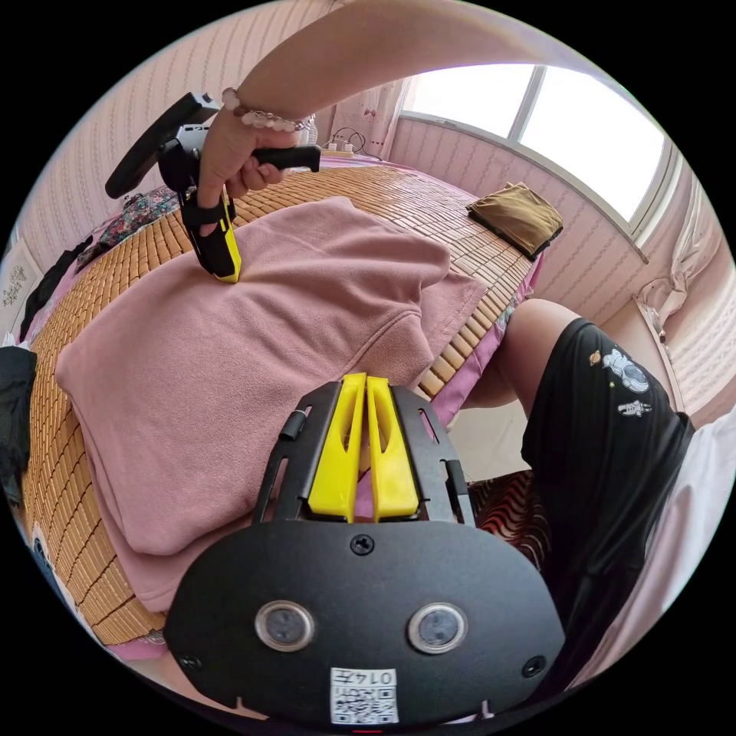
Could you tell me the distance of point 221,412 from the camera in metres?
0.158

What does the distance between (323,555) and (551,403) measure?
0.319 m

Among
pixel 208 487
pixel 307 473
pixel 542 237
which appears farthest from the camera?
pixel 542 237

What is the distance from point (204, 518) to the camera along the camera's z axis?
0.356ft

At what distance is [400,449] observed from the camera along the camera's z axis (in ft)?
0.264

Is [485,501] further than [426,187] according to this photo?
No

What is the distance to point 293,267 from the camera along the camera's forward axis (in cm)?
23.2

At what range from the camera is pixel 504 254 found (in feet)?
1.505

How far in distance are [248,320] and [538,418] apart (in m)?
0.391

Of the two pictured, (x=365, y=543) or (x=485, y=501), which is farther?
(x=485, y=501)

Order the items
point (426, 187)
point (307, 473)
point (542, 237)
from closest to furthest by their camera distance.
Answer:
point (307, 473), point (542, 237), point (426, 187)

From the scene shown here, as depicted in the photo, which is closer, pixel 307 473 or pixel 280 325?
pixel 307 473

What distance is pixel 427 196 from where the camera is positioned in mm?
608

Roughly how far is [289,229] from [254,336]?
0.200 metres

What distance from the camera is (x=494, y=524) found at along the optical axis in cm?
26.6

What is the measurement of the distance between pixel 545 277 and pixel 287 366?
1.912 m

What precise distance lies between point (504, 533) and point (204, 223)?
53.6cm

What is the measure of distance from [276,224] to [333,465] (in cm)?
35.8

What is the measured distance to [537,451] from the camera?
0.241 meters

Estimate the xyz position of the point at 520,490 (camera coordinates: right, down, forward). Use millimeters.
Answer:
(245, 189, 273)

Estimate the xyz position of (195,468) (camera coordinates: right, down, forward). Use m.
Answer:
(-0.142, 0.075, 0.130)

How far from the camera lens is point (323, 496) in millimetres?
63

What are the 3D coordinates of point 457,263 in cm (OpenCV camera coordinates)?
(16.7, -21.6, 36.6)
